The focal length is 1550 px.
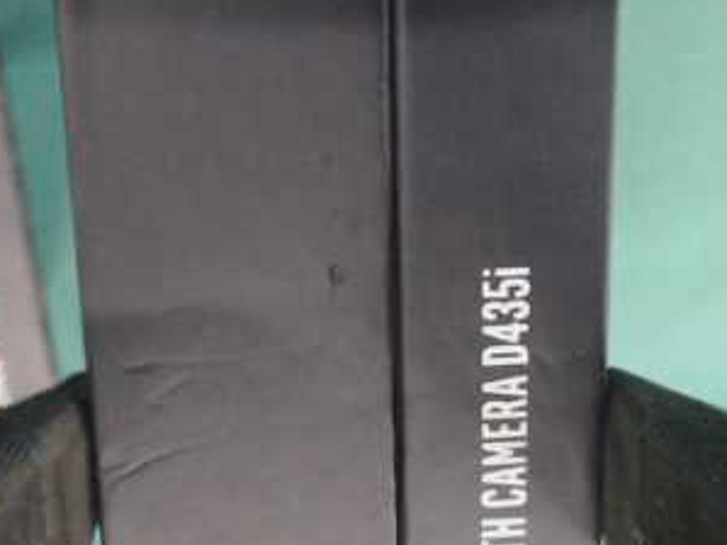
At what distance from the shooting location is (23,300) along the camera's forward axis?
21.5cm

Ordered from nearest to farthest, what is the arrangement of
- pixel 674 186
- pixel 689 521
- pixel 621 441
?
1. pixel 689 521
2. pixel 621 441
3. pixel 674 186

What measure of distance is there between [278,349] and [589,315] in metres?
0.030

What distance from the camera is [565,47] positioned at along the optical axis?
0.470ft

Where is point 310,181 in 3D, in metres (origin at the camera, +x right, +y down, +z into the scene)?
(-0.005, -0.008, 0.144)

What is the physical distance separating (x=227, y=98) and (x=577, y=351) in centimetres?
4.2

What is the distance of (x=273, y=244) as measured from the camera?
146mm

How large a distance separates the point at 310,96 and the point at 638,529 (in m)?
0.051

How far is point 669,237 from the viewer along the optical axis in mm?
349

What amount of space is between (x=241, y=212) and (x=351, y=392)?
0.021 metres

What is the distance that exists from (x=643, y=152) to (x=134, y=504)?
209mm

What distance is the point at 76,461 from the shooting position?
0.497 feet

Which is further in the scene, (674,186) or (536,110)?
(674,186)

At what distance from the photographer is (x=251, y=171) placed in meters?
0.144

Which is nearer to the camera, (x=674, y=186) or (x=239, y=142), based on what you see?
(x=239, y=142)

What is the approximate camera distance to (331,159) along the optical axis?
14.4 centimetres

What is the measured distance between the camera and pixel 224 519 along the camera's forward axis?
152mm

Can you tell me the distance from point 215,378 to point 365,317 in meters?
0.016

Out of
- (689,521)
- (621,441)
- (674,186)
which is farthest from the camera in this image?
(674,186)

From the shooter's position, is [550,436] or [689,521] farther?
[550,436]

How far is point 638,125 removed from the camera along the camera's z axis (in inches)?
13.09

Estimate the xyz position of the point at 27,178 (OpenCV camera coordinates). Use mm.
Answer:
(-65, -18, 303)

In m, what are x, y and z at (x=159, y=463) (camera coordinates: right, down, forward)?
(-0.020, 0.019, 0.150)
